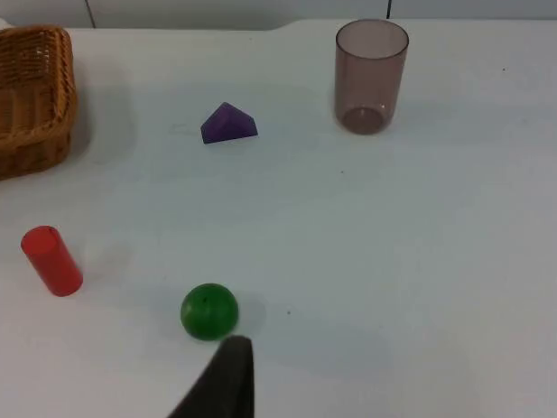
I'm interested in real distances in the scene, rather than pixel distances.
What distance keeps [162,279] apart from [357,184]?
207mm

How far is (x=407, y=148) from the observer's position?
56.8 cm

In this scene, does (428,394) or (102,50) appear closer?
(428,394)

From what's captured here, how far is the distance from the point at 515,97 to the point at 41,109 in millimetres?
526

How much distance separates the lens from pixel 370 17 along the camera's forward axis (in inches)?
29.78

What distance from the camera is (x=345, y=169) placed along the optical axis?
0.552m

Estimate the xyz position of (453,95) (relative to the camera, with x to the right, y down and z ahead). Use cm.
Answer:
(19.5, -12.7, 62.2)

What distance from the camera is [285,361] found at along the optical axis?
0.417m

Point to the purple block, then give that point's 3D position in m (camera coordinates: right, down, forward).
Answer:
(228, 124), at (-0.051, -0.088, 0.574)

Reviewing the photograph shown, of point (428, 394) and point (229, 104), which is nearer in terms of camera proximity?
point (428, 394)

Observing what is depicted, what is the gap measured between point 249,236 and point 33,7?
1.680 feet

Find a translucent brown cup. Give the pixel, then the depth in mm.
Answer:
(370, 74), 520 mm

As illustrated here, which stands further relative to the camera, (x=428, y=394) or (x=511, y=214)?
(x=511, y=214)

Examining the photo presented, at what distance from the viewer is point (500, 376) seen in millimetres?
402

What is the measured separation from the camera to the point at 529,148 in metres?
0.560

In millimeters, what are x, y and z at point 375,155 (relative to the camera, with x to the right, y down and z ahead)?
(98, -54, 563)

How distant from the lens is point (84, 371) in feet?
1.374

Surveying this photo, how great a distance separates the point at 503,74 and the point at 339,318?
0.379 m

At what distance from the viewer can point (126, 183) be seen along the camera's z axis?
1.810 feet

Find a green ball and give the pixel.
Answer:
[208, 311]
